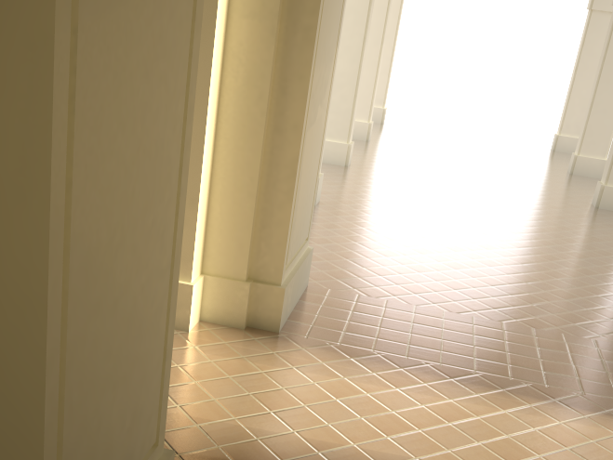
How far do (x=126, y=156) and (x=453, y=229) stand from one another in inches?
375

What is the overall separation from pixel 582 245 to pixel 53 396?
1076 cm

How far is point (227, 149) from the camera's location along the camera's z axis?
6.88m

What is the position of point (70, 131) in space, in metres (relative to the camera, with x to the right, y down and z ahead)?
(-0.73, -0.30, 2.55)

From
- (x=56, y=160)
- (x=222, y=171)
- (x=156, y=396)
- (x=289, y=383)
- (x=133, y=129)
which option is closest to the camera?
(x=56, y=160)

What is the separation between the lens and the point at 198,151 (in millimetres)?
6614

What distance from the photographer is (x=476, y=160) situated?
19131mm

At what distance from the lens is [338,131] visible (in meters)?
15.9

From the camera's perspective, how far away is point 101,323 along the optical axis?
3024 mm

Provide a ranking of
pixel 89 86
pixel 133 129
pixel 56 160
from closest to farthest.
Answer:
pixel 56 160 → pixel 89 86 → pixel 133 129

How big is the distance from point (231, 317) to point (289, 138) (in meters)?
1.64

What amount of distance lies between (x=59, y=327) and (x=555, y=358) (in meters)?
5.93

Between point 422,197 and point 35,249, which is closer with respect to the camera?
point 35,249

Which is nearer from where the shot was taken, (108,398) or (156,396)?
(108,398)

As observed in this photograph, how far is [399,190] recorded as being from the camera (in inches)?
569

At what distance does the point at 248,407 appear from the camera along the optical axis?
5744 mm

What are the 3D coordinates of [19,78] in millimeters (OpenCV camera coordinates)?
(-825, -433, 2379)

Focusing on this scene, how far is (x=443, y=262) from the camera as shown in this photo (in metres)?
10.3

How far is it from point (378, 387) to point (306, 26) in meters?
2.89

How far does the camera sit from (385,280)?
363 inches

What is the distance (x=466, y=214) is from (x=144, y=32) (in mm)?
10738

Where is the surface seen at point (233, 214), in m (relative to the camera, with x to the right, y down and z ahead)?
(-0.62, -0.13, 7.00)

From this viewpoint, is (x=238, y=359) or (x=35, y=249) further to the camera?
(x=238, y=359)
